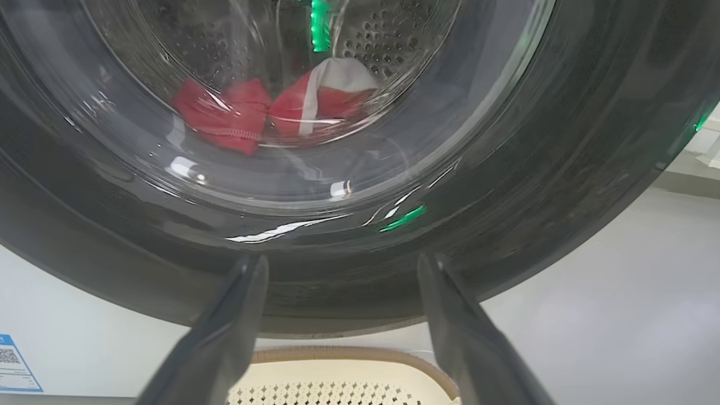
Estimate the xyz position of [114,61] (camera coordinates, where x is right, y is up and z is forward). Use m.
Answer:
(-0.183, 0.105, 0.275)

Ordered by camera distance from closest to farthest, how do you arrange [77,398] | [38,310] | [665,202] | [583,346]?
1. [38,310]
2. [77,398]
3. [583,346]
4. [665,202]

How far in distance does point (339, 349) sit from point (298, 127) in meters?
0.23

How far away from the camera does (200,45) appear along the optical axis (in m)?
0.30

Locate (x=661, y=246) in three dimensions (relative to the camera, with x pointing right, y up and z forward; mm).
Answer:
(779, -114, 1006)

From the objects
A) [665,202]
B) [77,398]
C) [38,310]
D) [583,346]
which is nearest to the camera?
[38,310]

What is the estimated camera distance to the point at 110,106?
0.864 ft

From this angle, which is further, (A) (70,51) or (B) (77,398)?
(B) (77,398)

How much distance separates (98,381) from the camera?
0.39 metres

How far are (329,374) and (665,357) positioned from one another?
641 millimetres

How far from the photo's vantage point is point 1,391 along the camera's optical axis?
386mm

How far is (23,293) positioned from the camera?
304mm

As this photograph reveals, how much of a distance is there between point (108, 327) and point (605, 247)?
1.03m

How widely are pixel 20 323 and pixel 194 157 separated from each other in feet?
0.76

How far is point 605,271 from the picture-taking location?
0.87 m

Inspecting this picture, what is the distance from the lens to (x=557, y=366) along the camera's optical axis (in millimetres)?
613

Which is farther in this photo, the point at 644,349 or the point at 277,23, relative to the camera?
the point at 644,349

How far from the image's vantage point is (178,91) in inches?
12.17

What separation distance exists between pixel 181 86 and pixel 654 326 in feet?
2.95

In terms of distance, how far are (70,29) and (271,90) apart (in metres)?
0.15

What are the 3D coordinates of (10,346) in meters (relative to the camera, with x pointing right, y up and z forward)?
(-0.334, -0.138, 0.341)

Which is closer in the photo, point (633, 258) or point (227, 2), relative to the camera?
point (227, 2)

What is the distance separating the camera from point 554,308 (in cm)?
73.0
